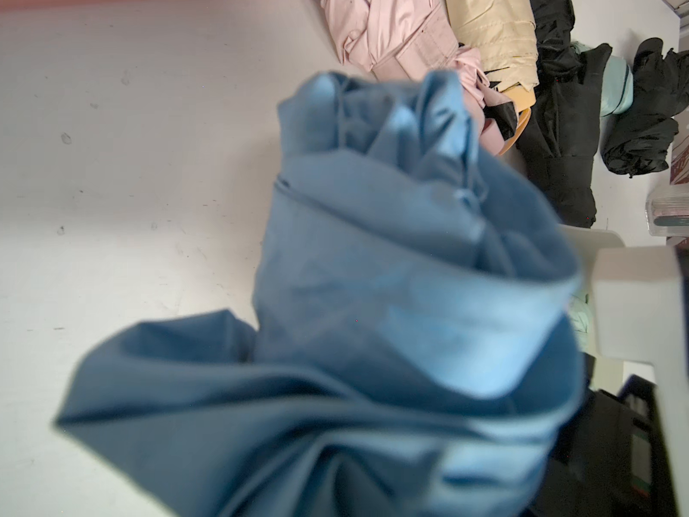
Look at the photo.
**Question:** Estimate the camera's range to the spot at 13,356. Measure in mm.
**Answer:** 162 mm

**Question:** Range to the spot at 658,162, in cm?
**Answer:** 35.2 cm

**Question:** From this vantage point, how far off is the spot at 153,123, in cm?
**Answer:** 18.1 cm

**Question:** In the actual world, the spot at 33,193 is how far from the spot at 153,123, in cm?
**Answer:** 7.0 cm

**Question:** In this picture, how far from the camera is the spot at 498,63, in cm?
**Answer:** 25.4 cm

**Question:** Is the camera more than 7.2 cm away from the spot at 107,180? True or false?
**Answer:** true

